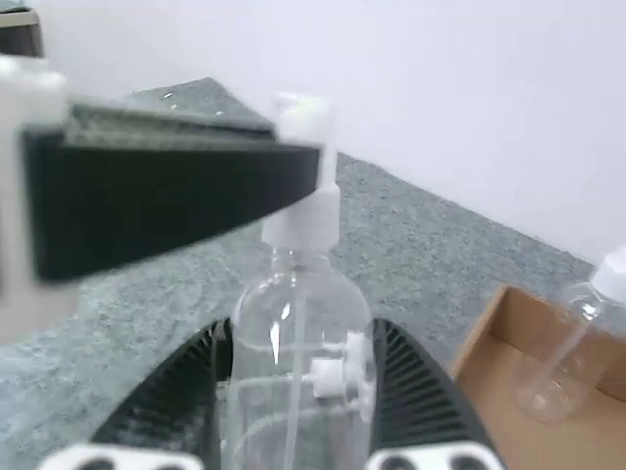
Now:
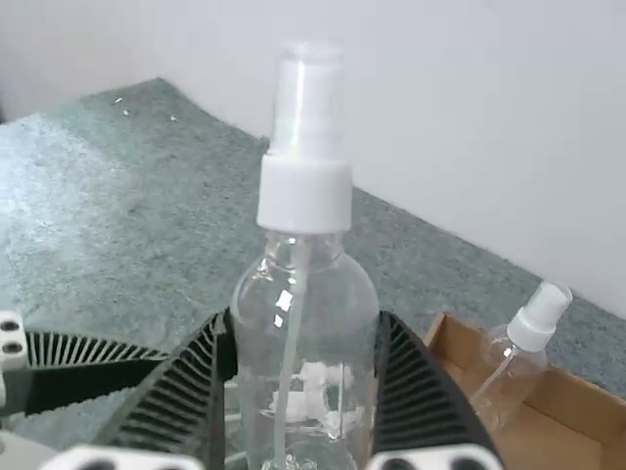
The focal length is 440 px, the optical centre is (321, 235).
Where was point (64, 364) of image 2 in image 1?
hidden
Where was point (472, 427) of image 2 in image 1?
on the gripper
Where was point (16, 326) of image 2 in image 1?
moved
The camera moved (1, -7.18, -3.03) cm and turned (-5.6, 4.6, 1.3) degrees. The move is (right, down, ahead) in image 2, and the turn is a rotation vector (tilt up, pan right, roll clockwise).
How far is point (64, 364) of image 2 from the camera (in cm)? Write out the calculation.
Match in image 1: hidden, so can't triangulate
Estimated depth ≈ 17.1 cm
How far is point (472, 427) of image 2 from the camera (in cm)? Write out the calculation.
Match in image 1: it moves with the camera, so can't triangulate
Estimated depth ≈ 8.7 cm
